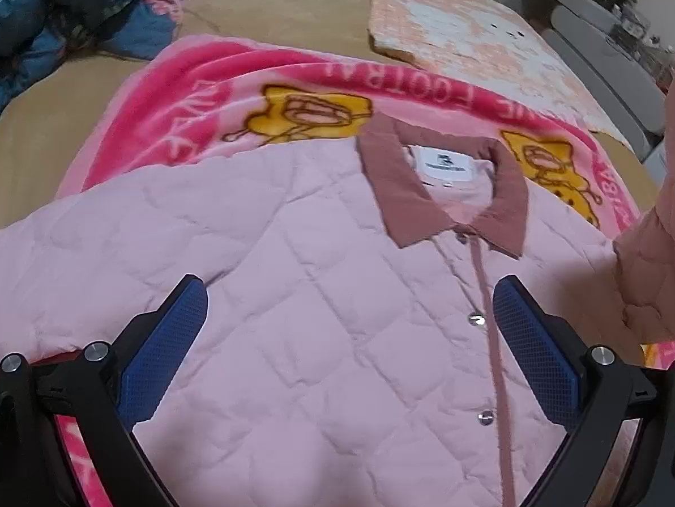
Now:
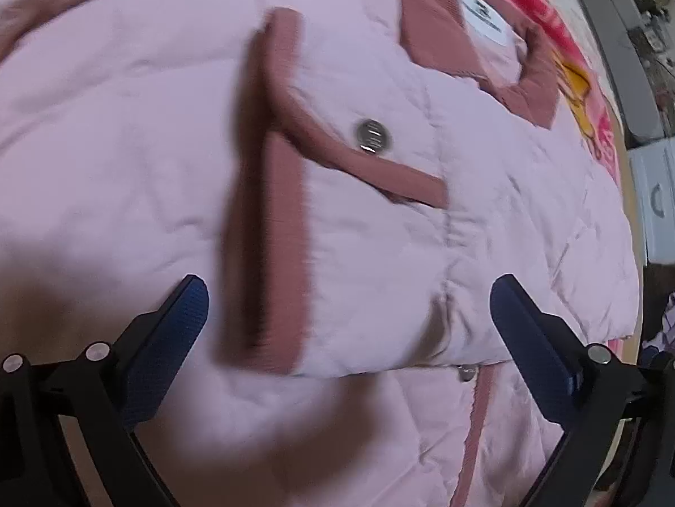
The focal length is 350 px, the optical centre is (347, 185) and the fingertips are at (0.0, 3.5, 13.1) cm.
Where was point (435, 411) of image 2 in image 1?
[465, 445]
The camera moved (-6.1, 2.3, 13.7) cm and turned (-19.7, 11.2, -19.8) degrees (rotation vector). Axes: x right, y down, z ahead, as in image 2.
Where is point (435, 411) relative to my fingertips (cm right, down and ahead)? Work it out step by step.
Same point in image 1: (465, 445)
Lens distortion: large, but it has little effect on this depth
With the camera's turn undone = (465, 445) rotated by (19.7, -11.2, 19.8) degrees = (322, 298)
Disparity in x = 322 - 435 = -113 px
Pixels from centre = 322 - 347 = -25 px
Depth = (focal length * move right - pixels from centre * move ahead) / disparity = (350 * (-6.1) - (-25) * 13.7) / (-113) = (-2135 - (-342.5)) / (-113) = -1792.5 / (-113) = 15.9 cm
Right of the camera: about 4.8 cm
Down from the camera: about 12.5 cm
From the fingertips = (right, down, depth) - fingertips = (4.8, 12.5, 15.9) - (0.0, 3.5, 13.1) = (4.8, 9.0, 2.8) cm
Between the fingers? no
